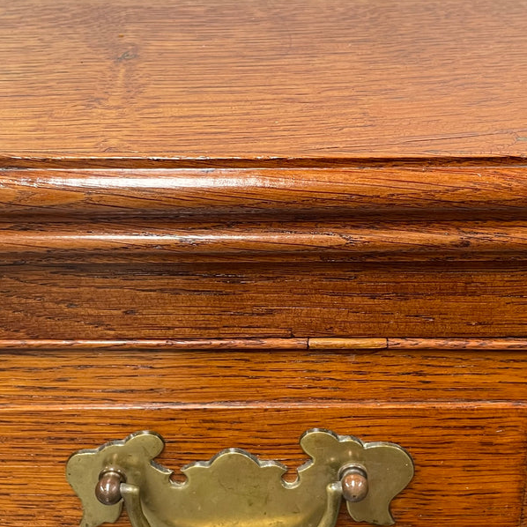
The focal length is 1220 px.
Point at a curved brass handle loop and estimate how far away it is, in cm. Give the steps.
Location: (239, 499)
Endpoints: (81, 501), (410, 481)
Apparent size = √((410 − 81)² + (501 − 481)²) = 330 px
Real size ≈ 12.5 cm
Distance from the camera = focal length × real size / apparent size = 1220 × 12.5 / 330 = 46.2 cm
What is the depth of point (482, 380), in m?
0.449
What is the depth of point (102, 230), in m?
0.404
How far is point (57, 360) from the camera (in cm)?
44.6
